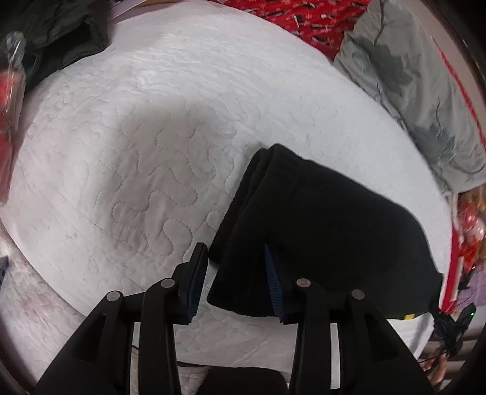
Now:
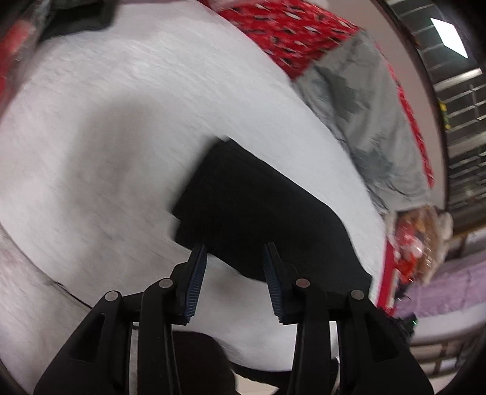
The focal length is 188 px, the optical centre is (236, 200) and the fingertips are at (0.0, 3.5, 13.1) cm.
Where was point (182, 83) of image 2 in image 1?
[201, 82]
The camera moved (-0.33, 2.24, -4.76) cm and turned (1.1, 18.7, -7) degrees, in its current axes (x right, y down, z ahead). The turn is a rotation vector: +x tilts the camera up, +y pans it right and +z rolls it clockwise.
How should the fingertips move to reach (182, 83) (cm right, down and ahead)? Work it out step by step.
Match in image 1: (201, 82)
Lens distortion: too large to triangulate
Depth ~ 18.7 cm
Right of the camera ~ -6.4 cm
Down from the camera ~ -14.0 cm
From the fingertips = (right, down, depth) - fingertips = (-6.4, -14.0, 18.7) - (0.0, 3.5, 13.1) = (-6.4, -17.5, 5.6) cm
Would closing now pinch that exact spot? no
